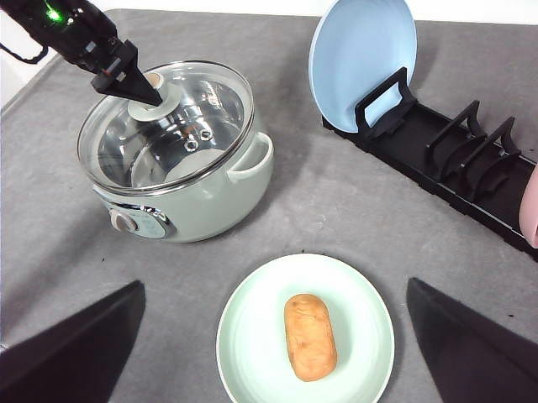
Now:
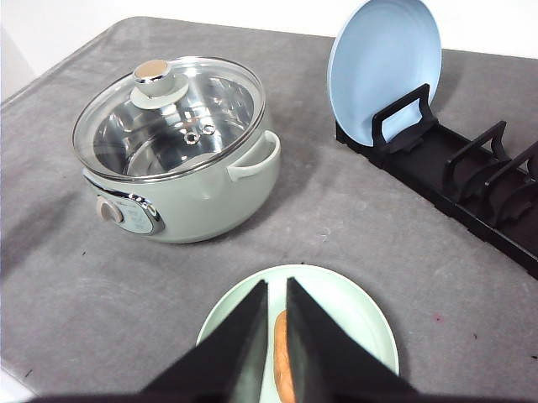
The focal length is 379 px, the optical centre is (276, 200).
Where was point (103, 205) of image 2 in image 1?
[117, 217]
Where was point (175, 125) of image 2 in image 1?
[169, 128]
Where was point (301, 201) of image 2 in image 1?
[296, 191]
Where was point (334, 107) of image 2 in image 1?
[318, 101]
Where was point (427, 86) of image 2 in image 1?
[404, 69]
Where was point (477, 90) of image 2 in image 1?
[453, 63]
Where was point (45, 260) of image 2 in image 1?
[69, 270]
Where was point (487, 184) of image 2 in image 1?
[463, 165]
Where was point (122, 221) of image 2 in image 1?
[136, 229]
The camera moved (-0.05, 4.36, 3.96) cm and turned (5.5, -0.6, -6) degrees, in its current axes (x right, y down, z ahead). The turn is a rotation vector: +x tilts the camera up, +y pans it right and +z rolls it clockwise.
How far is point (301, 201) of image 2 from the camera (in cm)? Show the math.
Same point in image 1: (296, 191)
Lens distortion: small
Without the rotation = (296, 191) rotated by (-5.5, 0.6, 6) degrees = (299, 230)
Disparity in y = 230 − 201 = 29 px
Pixels from centre = 230 − 200 = 30 px
Depth = (focal length × move down − pixels from centre × move ahead) ÷ disparity = (379 × 4.36 − 30 × 3.96) ÷ 29 = (1652.44 − 118.8) ÷ 29 = 1533.64 ÷ 29 = 52.9 cm
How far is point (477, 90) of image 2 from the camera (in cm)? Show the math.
Same point in image 1: (453, 63)
Lens distortion: small
Without the rotation = (453, 63) rotated by (-5.5, 0.6, 6) degrees = (464, 121)
Disparity in y = 121 − 90 = 31 px
Pixels from centre = 121 − 200 = -79 px
Depth = (focal length × move down − pixels from centre × move ahead) ÷ disparity = (379 × 4.36 − (-79) × 3.96) ÷ 31 = (1652.44 − (-312.84)) ÷ 31 = 1965.28 ÷ 31 = 63.4 cm
